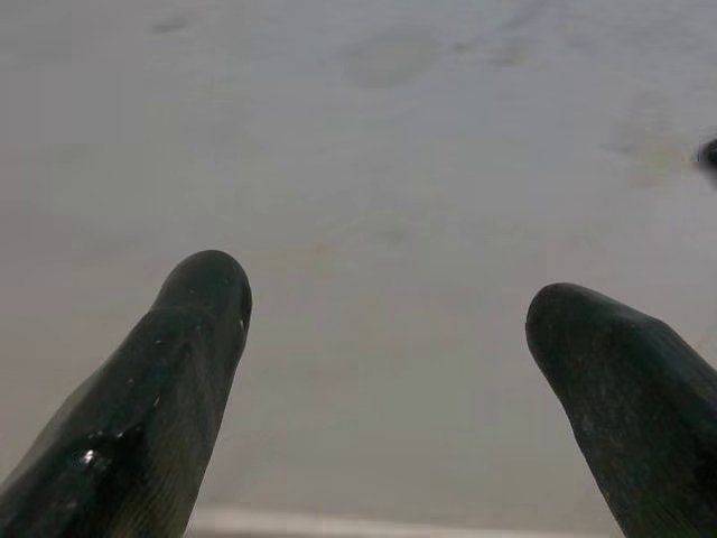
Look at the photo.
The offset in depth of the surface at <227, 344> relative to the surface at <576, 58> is -27.5 centimetres.
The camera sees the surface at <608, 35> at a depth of 35.2 centimetres.
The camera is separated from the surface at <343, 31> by 33.8 centimetres.
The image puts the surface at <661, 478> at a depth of 6.3 centimetres.
